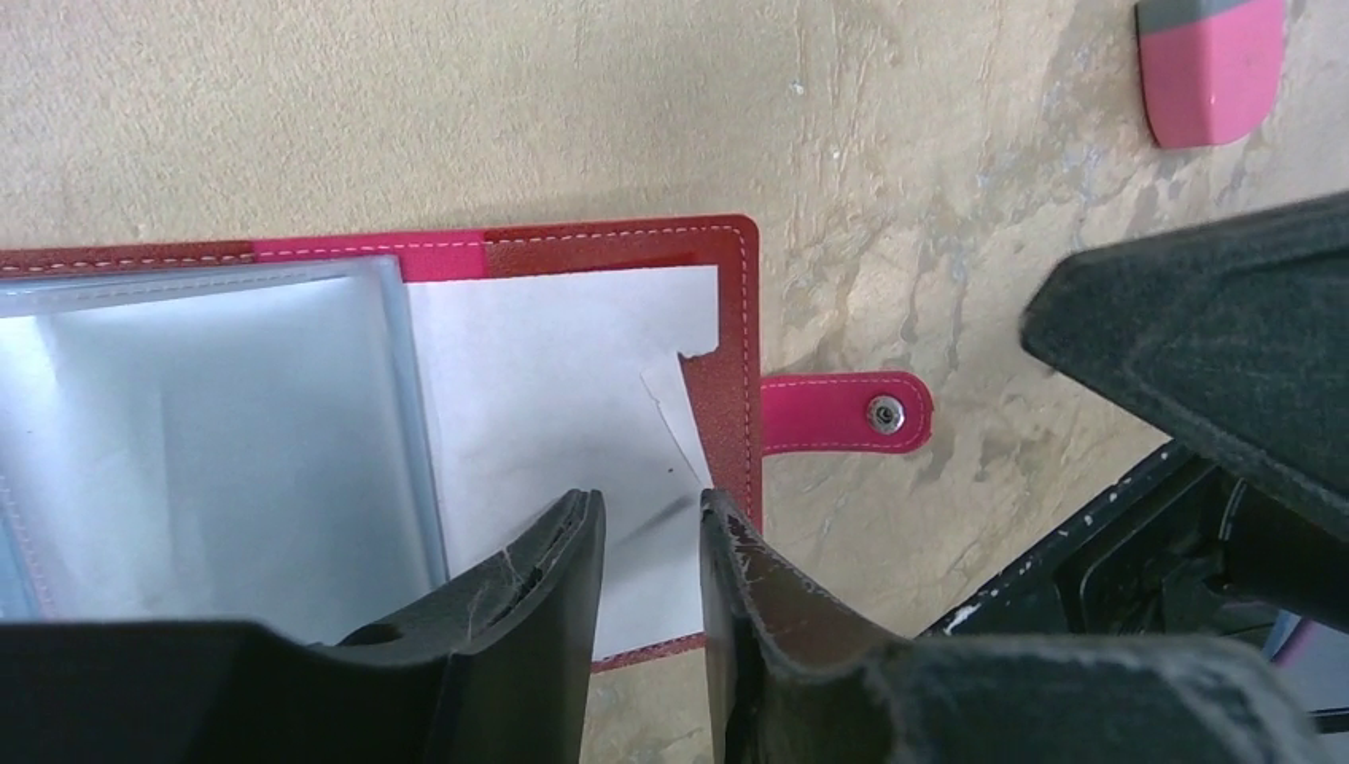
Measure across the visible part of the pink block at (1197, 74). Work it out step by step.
Real size ≈ 4.5 cm
Edge pixels: (1141, 74), (1281, 74)
Size in pixels = 1281 - 1141 = 140 px
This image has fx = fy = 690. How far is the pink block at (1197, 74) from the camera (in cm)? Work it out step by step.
Depth = focal length · real size / size in pixels = 690 · 4.5 / 140 = 22.2 cm
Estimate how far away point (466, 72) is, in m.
0.139
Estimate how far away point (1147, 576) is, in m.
0.266
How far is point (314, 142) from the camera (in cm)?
12.9
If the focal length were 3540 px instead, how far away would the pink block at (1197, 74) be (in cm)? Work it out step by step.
Depth = focal length · real size / size in pixels = 3540 · 4.5 / 140 = 113.8 cm
